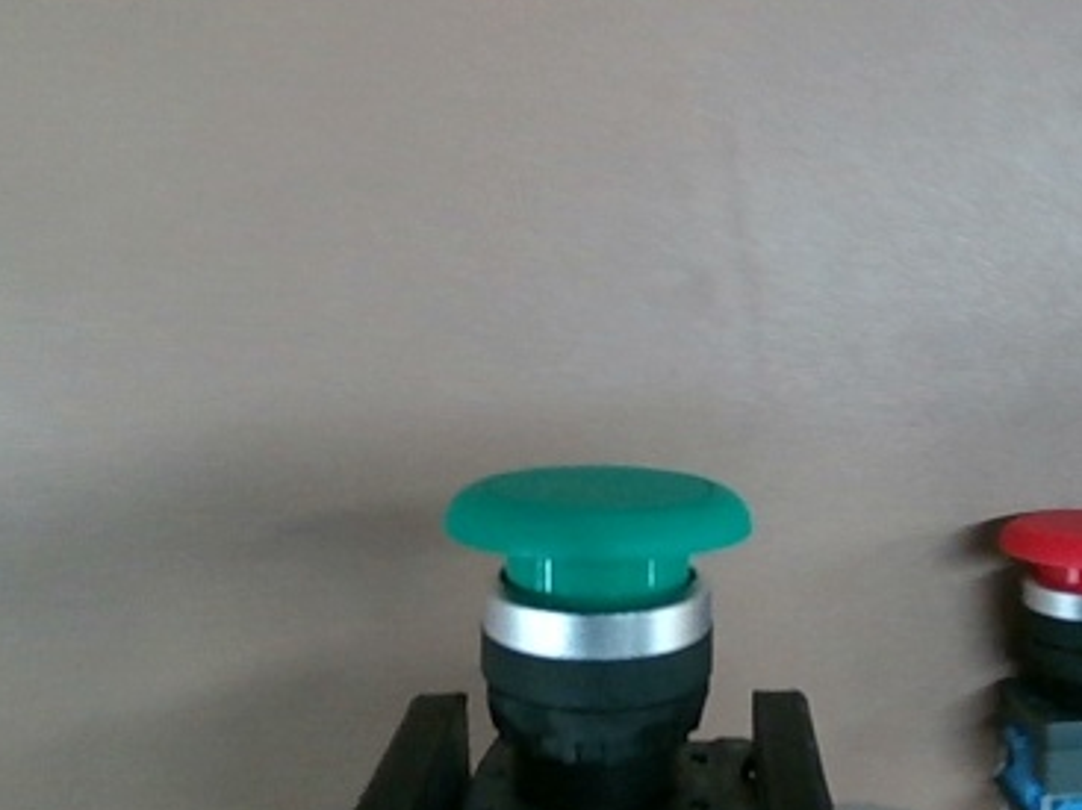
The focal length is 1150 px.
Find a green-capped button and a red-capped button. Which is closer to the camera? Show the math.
Green-capped button: pixel (594, 537), depth: about 13.4 cm
Red-capped button: pixel (1077, 552), depth: about 23.0 cm
Comparison: 13.4 < 23.0
Answer: green-capped button
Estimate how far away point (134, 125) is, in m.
0.252
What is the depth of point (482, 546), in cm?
13.8
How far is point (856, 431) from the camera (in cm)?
25.8
